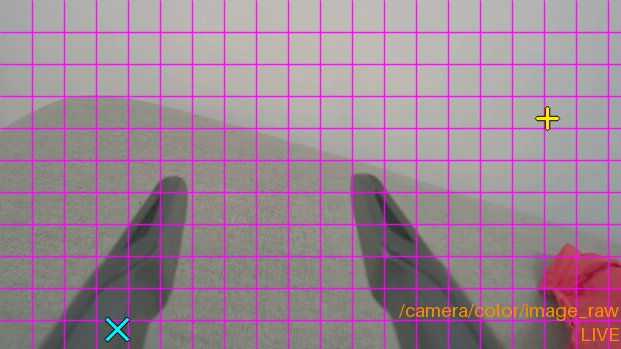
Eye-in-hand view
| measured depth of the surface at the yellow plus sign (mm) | 666 |
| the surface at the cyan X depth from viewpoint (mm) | 67 |
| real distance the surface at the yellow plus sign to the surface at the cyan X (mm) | 729 |
